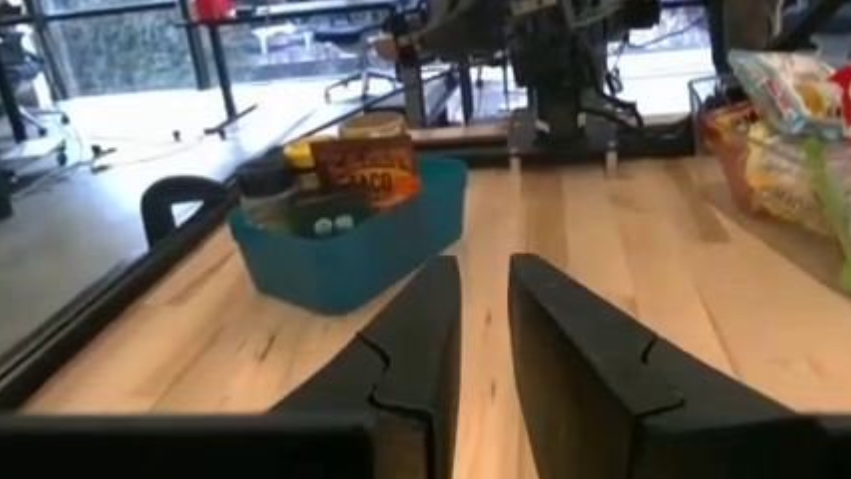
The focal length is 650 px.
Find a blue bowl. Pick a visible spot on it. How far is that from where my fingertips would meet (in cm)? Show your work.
Where the fingertips would meet: pixel (491, 287), depth ~ 11.0 cm
Blue bowl: pixel (328, 276), depth ~ 47.2 cm
Ahead = object depth - fingertip depth = 47.2 - 11.0 = 36.2 cm
Right of the fingertips ~ -8.5 cm
Down from the fingertips ~ 5.6 cm
Straight-line distance = sqrt(ahead**2 + right**2 + down**2) = sqrt(36.2**2 + (-8.5)**2 + 5.6**2) = 37.6 cm
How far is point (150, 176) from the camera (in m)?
3.862
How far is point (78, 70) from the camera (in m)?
5.191
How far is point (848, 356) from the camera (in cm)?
37.5
